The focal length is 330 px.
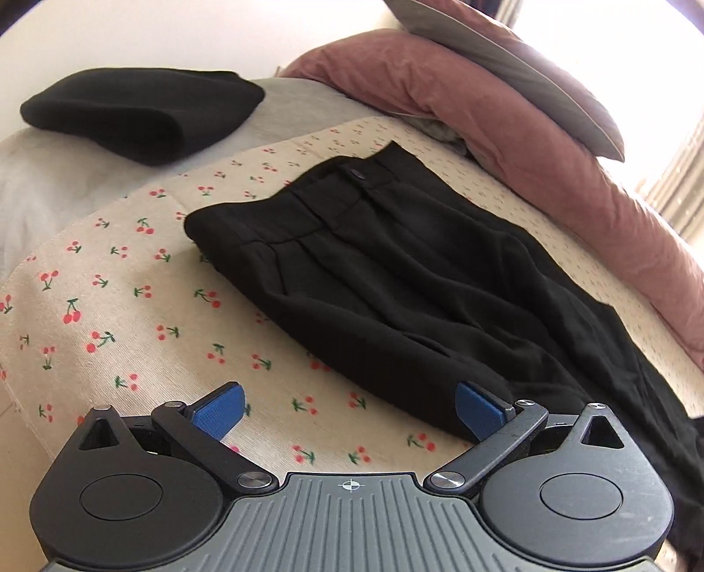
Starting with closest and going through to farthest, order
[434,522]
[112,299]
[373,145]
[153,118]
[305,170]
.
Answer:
[434,522] → [112,299] → [153,118] → [305,170] → [373,145]

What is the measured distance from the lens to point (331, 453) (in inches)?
6.01

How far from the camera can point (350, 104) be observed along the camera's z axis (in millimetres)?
474

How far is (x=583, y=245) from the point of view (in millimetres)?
515

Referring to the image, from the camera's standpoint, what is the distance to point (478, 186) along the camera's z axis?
0.452 m

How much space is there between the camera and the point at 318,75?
53.8cm

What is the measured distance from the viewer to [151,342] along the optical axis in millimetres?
150

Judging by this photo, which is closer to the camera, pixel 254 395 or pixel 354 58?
pixel 254 395

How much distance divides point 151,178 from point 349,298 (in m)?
0.188

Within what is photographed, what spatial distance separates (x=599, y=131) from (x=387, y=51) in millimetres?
484

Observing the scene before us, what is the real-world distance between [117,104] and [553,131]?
67.3 centimetres

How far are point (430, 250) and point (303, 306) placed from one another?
134mm

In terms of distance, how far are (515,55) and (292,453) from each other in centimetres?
78.4

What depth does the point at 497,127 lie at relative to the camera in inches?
20.21

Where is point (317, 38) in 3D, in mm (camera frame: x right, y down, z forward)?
(-174, -1257, 1175)

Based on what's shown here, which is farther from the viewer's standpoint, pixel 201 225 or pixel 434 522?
pixel 201 225

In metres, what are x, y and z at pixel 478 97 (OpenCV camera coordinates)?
(0.234, -0.386, 0.495)

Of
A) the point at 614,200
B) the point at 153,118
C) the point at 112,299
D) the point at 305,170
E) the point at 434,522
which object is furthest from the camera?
the point at 614,200

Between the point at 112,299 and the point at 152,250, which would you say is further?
the point at 152,250

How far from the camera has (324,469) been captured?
0.146 meters

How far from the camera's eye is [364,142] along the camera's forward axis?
39.9cm

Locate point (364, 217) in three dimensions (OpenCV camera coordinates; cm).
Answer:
(0.9, -7.0, 26.2)

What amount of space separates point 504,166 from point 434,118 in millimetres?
170
